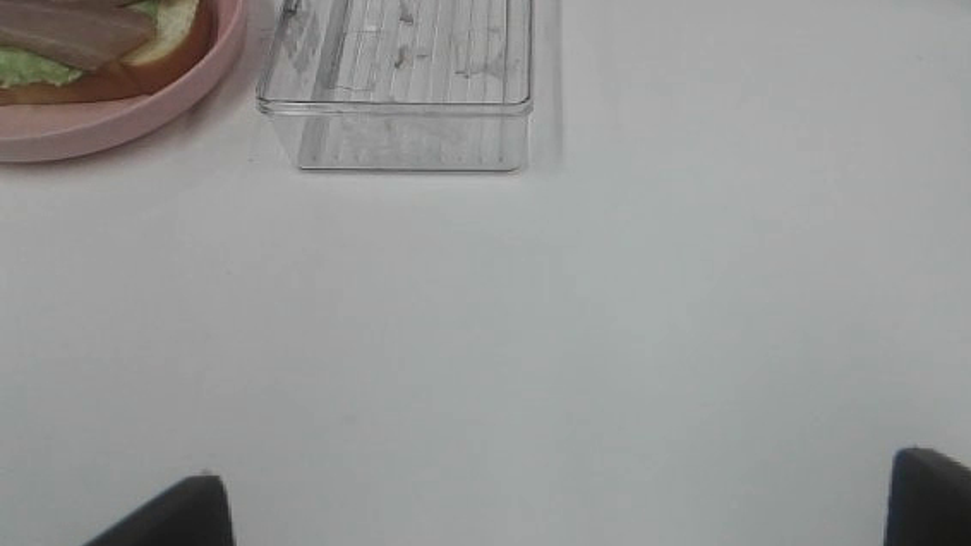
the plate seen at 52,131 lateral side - Left.
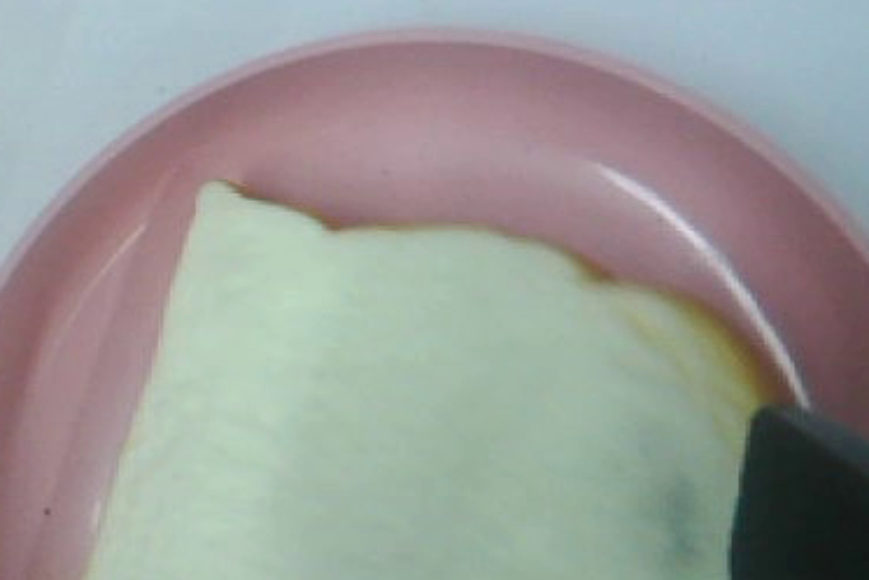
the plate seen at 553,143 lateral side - Right.
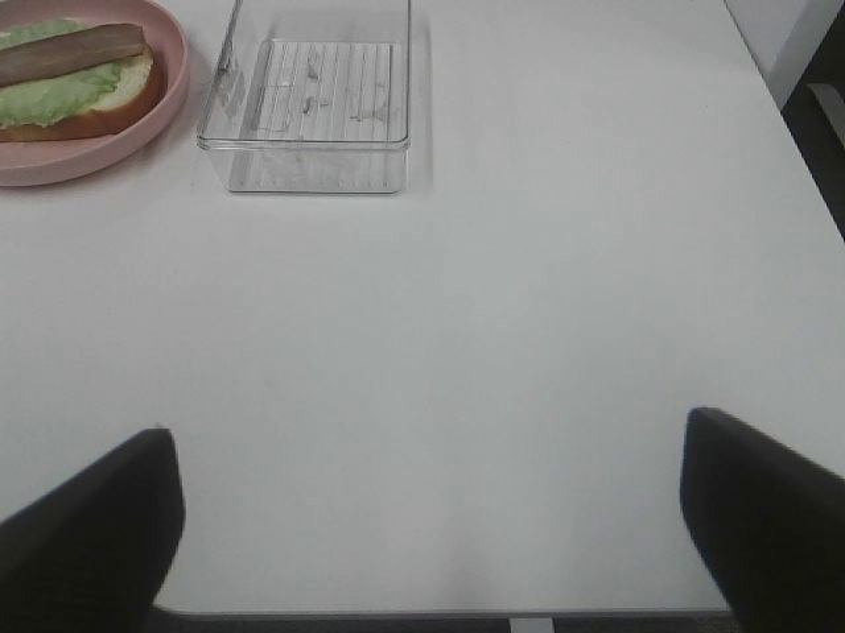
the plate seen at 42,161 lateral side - Left.
